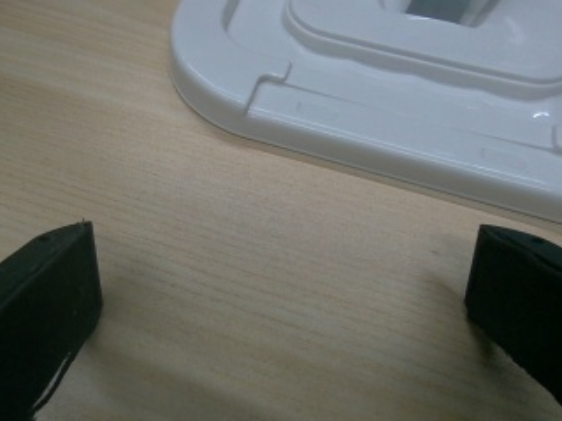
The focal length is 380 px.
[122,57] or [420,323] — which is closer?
[420,323]

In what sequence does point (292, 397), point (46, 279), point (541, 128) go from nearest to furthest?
point (46, 279) < point (292, 397) < point (541, 128)

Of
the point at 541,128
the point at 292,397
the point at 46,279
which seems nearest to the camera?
the point at 46,279

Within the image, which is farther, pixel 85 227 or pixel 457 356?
pixel 457 356

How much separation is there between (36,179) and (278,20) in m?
0.097

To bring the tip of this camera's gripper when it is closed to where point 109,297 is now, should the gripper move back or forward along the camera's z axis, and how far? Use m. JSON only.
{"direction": "back", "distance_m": 0.019}

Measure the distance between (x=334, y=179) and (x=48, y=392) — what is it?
0.091 meters

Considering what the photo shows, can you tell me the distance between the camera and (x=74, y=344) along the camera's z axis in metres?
0.069

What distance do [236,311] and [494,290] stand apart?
0.186ft

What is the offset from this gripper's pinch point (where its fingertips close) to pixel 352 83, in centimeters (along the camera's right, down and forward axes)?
(2.3, -4.7, 1.0)

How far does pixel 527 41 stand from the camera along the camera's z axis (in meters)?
0.131

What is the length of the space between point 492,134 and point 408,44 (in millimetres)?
39

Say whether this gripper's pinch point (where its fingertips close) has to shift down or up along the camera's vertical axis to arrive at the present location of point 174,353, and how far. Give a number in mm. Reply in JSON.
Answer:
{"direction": "down", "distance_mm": 28}

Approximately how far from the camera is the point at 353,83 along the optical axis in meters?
0.123

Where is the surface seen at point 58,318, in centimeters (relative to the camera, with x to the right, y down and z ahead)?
(-3.9, 1.9, 6.3)

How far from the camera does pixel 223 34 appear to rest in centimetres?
12.3

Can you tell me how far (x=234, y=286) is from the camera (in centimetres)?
9.8

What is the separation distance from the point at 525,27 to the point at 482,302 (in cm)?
10.4

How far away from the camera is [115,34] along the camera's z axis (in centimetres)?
13.8

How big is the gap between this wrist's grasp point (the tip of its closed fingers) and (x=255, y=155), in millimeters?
25

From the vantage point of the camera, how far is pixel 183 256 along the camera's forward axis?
10.0 cm

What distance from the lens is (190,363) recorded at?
8.8 centimetres

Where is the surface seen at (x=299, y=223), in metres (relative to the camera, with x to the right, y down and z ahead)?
(0.005, 0.004, 0.108)

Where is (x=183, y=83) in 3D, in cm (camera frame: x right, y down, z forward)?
(-3.1, -4.1, 11.9)

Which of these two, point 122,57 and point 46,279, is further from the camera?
point 122,57

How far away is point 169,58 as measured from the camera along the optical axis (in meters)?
0.134
